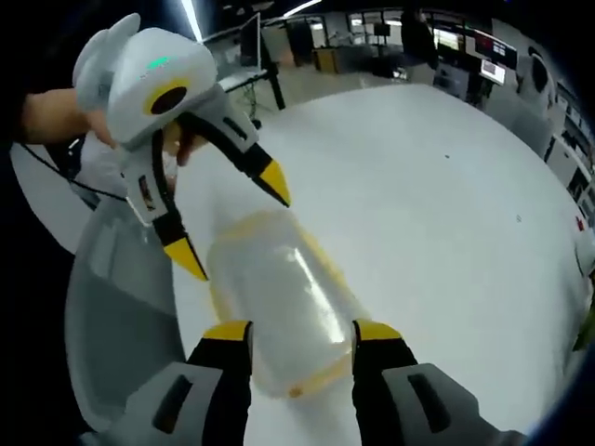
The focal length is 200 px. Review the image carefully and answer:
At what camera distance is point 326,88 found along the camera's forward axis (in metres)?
2.671

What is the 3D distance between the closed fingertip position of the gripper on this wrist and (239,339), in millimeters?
62

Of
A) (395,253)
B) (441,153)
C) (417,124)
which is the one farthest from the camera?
(417,124)

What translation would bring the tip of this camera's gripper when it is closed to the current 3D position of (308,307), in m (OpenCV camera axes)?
(-0.003, 0.038, 0.095)

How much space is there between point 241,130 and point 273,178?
51mm

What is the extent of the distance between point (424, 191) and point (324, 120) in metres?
0.343

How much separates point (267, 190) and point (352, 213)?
6.25 inches

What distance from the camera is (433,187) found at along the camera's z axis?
0.940 ft

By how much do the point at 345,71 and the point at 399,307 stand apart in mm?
4802

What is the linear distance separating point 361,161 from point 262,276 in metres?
0.275

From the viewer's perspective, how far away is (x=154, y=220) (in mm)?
117

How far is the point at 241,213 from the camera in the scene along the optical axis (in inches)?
13.08

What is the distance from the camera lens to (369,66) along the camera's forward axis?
3.136 metres

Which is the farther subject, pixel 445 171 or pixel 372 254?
pixel 445 171

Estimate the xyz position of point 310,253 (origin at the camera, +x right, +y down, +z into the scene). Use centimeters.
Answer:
(1.4, 3.2, 26.3)

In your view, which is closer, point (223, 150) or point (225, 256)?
point (223, 150)

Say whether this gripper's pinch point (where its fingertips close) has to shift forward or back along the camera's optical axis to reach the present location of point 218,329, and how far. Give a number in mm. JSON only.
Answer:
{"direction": "back", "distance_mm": 43}

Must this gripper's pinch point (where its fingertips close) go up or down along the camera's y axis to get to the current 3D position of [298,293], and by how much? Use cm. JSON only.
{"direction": "down", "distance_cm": 2.4}

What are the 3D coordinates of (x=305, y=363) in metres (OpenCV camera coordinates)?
(0.005, 0.151, 0.183)

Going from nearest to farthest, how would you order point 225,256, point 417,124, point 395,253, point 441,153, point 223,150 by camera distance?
point 223,150
point 395,253
point 225,256
point 441,153
point 417,124

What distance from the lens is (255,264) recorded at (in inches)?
10.61

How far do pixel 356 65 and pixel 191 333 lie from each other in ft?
16.397

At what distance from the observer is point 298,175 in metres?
0.361

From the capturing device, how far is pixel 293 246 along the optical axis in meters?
0.275

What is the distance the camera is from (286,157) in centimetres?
40.3

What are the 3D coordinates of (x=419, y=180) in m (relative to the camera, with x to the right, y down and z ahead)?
(0.213, -0.087, 0.300)

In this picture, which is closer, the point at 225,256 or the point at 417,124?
the point at 225,256
